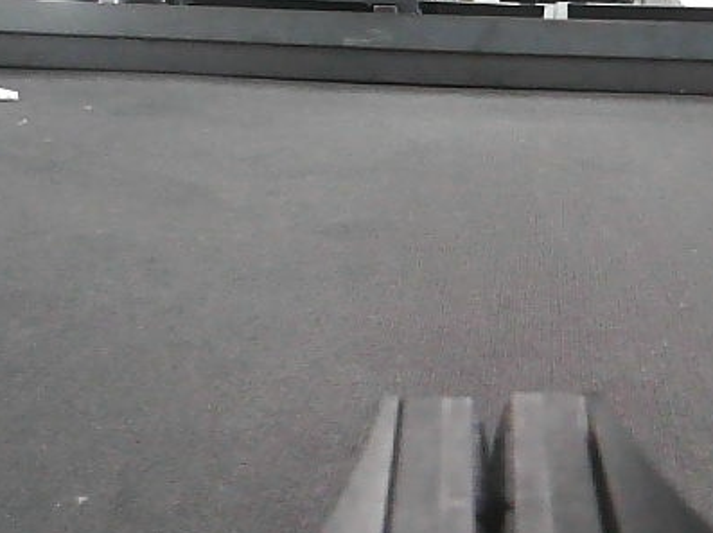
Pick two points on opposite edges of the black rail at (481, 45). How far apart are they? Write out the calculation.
Actual span ≈ 7.6 cm
Edge pixels: (480, 87), (482, 19)
Span in the image = √((482 − 480)² + (87 − 19)²) = 68 px
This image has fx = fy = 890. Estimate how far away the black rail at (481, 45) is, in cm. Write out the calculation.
Distance = focal length × actual span / span in the image = 890 × 7.6 / 68 = 99.5 cm
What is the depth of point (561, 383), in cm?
42.6
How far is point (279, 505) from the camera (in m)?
0.34
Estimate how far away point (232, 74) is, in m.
1.05
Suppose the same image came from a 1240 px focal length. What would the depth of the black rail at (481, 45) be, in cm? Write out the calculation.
Distance = focal length × actual span / span in the image = 1240 × 7.6 / 68 = 138.6 cm
